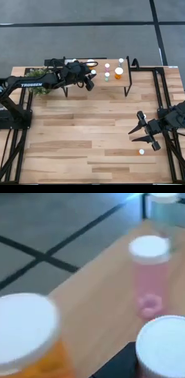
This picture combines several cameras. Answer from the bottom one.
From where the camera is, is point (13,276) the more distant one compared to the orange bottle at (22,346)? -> Yes
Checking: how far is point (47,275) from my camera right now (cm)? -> 196.5 cm
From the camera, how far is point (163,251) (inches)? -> 6.8 in
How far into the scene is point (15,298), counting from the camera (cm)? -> 15.1 cm
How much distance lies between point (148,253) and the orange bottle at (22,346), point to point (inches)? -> 3.8 in
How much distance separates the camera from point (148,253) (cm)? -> 17.5 cm
